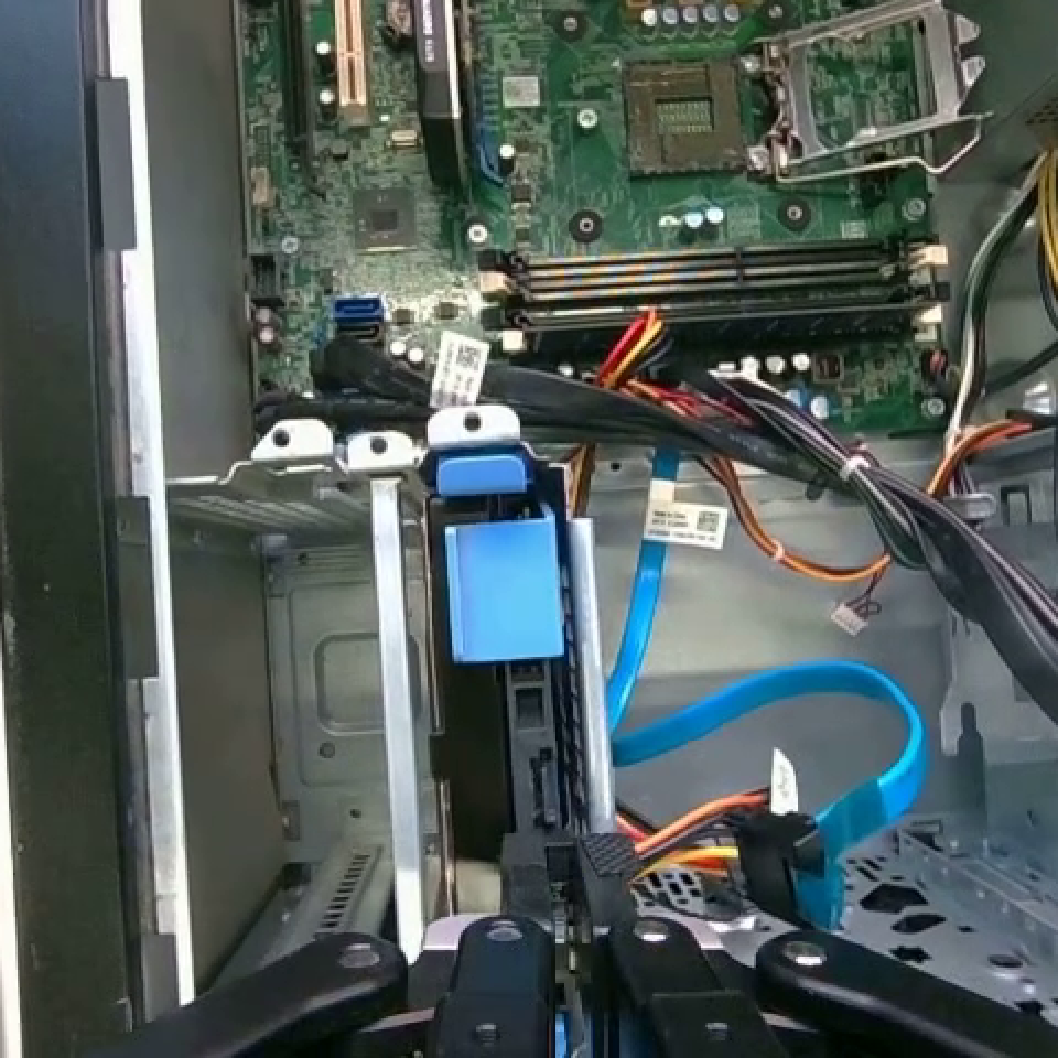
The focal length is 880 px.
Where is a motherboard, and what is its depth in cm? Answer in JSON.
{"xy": [514, 175], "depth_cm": 31.2}
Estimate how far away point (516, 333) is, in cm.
28.8
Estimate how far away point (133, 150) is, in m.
0.156
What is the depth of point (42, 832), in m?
0.145
